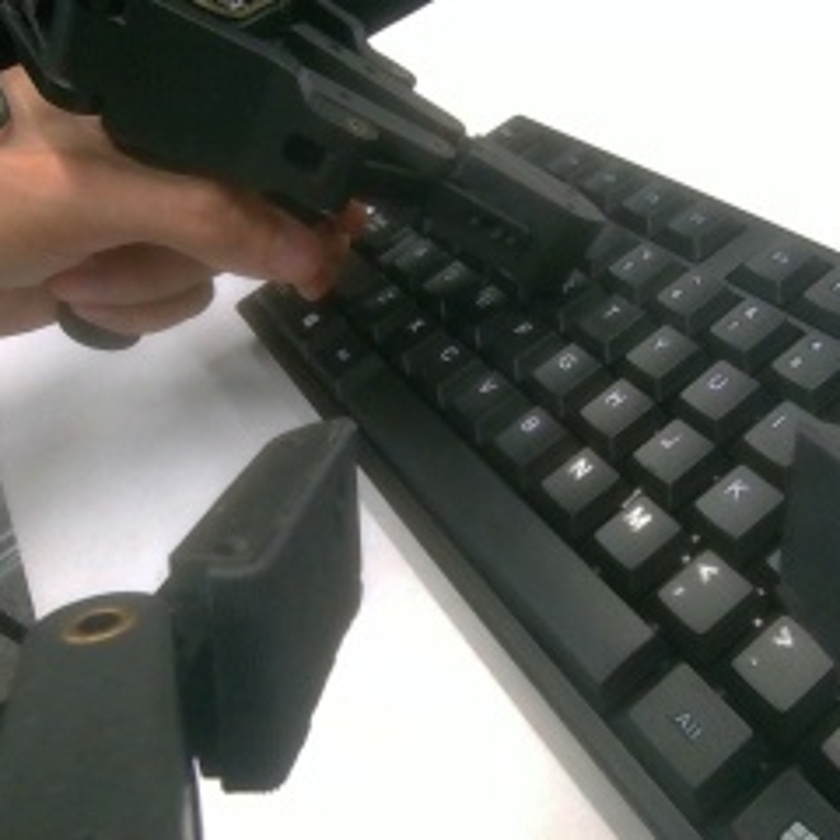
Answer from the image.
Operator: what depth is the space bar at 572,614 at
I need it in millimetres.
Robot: Around 150 mm.
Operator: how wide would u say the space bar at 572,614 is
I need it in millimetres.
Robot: 17 mm, roughly.
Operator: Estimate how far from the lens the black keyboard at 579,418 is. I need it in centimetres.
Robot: Roughly 18.1 cm.
